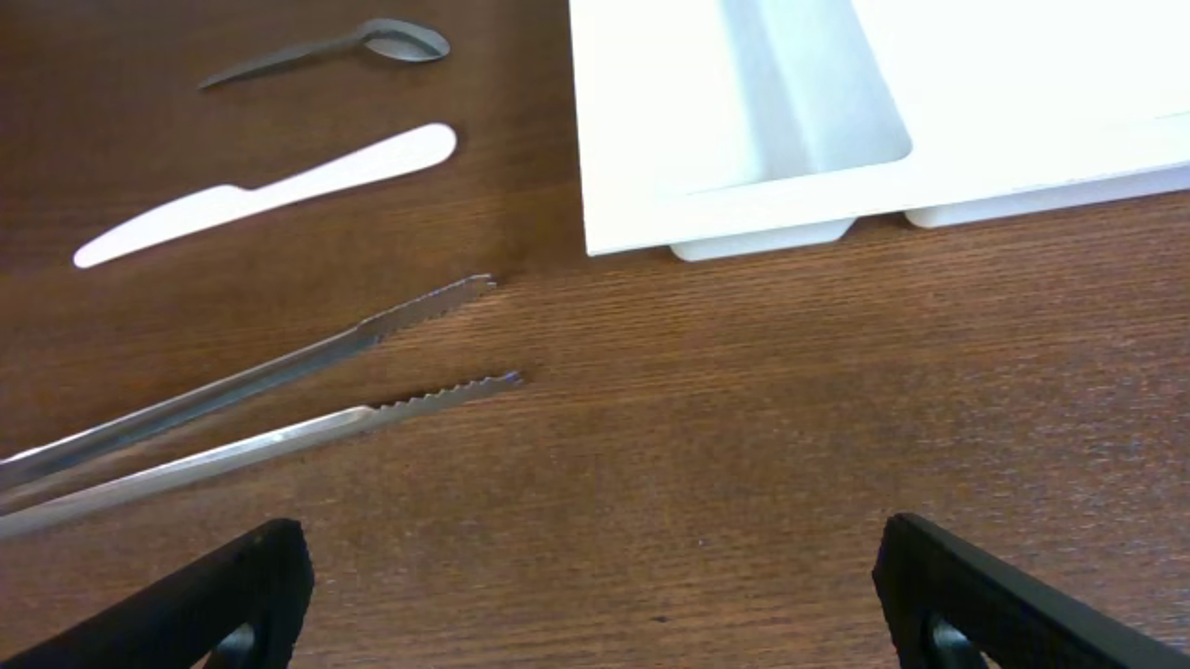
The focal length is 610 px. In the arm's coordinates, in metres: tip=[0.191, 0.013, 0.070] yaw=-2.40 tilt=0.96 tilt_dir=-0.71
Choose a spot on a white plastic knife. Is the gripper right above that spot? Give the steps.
White plastic knife: pixel (411, 151)
Where the gripper would land: (641, 595)
Offset right in the image ~ -0.093 m
Offset up in the image ~ 0.174 m
Image right, in the arm's axes = (cos(yaw), sin(yaw)) = (cos(-2.40), sin(-2.40)) = (-0.737, -0.675)
Image up, in the arm's axes = (-sin(yaw), cos(yaw)) = (0.675, -0.737)
Move = offset right * image right + offset up * image up = -0.093 * (-0.737, -0.675) + 0.174 * (0.675, -0.737) = (0.186, -0.065) m
Target = tip + move = (0.191, 0.013) + (0.186, -0.065) = (0.377, -0.052) m
Distance to move = sqrt(0.186**2 + (-0.065)**2) = 0.197 m
Lined up (within 0.02 m)? 0.197 >= 0.02, so no
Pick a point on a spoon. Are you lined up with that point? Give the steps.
Spoon: pixel (402, 39)
Where the gripper would land: (641, 595)
Offset right in the image ~ -0.108 m
Offset up in the image ~ 0.246 m
Image right, in the arm's axes = (cos(yaw), sin(yaw)) = (cos(-2.40), sin(-2.40)) = (-0.737, -0.675)
Image up, in the arm's axes = (-sin(yaw), cos(yaw)) = (0.675, -0.737)
Move = offset right * image right + offset up * image up = -0.108 * (-0.737, -0.675) + 0.246 * (0.675, -0.737) = (0.246, -0.108) m
Target = tip + move = (0.191, 0.013) + (0.246, -0.108) = (0.437, -0.095) m
Distance to move = sqrt(0.246**2 + (-0.108)**2) = 0.269 m
Lined up (within 0.02 m)? 0.269 >= 0.02, so no
